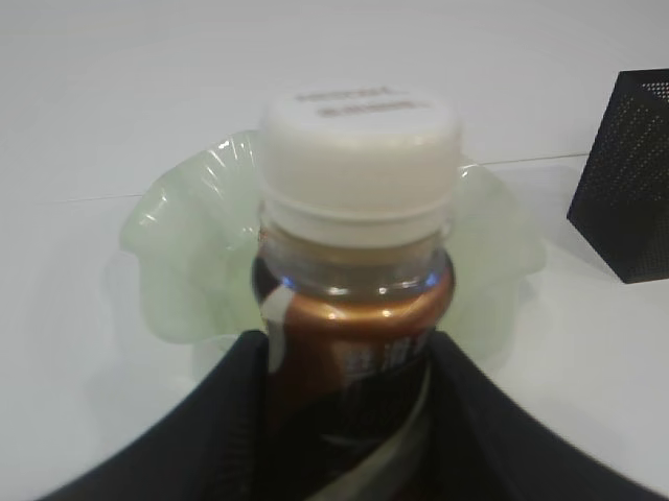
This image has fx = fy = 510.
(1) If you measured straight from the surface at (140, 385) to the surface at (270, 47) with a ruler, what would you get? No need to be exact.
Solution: about 18 inches
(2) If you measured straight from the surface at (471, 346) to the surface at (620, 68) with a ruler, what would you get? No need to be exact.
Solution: about 18 inches
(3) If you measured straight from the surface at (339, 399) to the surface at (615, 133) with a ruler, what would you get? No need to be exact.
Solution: about 12 inches
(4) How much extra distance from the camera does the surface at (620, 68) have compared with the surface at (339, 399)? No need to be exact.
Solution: about 19 inches
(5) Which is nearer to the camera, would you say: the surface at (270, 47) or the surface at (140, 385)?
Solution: the surface at (140, 385)
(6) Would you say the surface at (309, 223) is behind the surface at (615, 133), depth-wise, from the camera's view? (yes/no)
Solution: no
